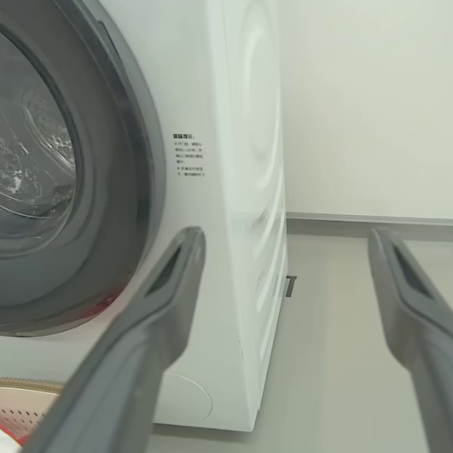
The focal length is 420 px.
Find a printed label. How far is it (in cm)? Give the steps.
Position in the image: (188, 148)
Opposite edges: (188, 134), (189, 177)
Size in pixels = sqrt((189 - 188)**2 + (177 - 134)**2) = 43 px
True size ~ 4.3 cm
Depth = focal length * true size / size in pixels = 420 * 4.3 / 43 = 42.0 cm
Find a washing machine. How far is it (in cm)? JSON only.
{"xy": [14, 43], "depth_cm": 36.7}
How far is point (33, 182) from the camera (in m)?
0.498
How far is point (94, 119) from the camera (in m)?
0.378
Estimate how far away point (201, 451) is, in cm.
59.4
